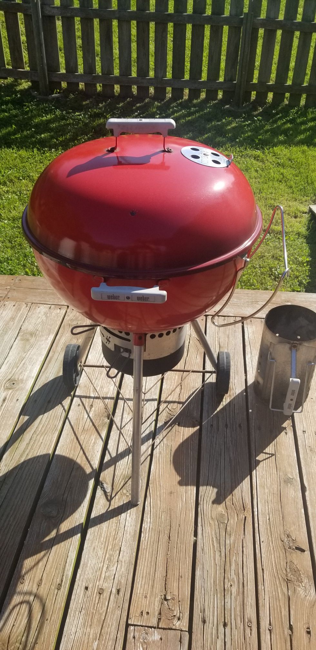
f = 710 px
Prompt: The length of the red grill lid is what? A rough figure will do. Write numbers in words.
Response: two feet

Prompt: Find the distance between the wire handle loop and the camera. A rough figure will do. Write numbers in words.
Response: six feet

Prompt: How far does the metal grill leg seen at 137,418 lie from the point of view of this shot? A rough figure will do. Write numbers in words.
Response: six feet

